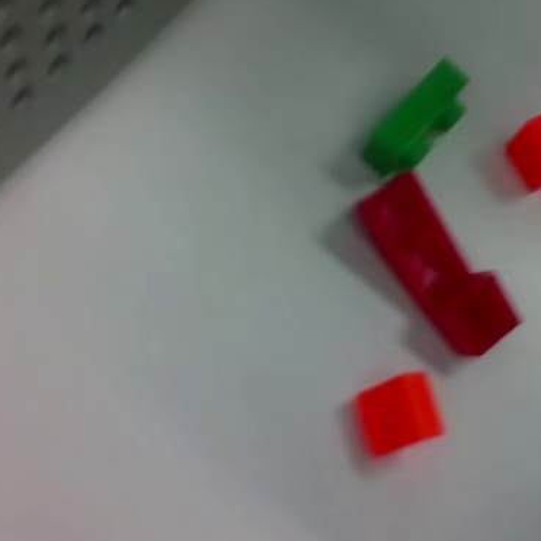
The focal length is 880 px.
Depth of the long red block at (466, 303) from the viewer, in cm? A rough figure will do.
22 centimeters
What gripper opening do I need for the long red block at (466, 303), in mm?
16 millimeters
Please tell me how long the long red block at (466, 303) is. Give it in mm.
48 millimeters
